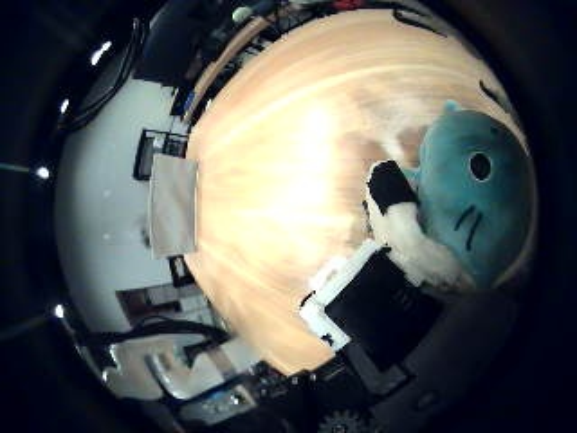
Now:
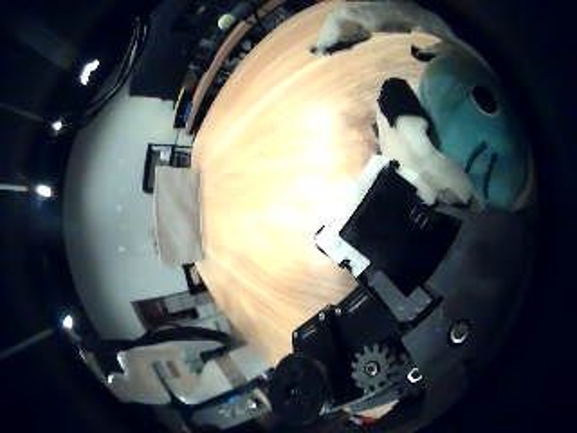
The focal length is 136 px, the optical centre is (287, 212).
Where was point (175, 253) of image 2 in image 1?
[168, 242]
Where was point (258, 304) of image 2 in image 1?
[251, 295]
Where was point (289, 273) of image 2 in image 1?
[285, 266]
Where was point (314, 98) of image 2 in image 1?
[323, 111]
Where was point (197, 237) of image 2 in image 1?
[190, 227]
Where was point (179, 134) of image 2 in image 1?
[174, 122]
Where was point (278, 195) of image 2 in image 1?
[281, 195]
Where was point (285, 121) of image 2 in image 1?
[294, 128]
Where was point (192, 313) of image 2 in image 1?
[174, 305]
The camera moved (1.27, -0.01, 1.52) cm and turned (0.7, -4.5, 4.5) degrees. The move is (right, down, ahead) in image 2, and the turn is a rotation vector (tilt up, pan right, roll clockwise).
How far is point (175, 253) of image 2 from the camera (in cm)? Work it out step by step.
Same point in image 1: (168, 242)
Lens distortion: too large to triangulate
Estimated depth ≈ 35.5 cm
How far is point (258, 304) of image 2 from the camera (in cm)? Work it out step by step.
Same point in image 1: (251, 295)
Lens distortion: too large to triangulate
Estimated depth ≈ 19.0 cm
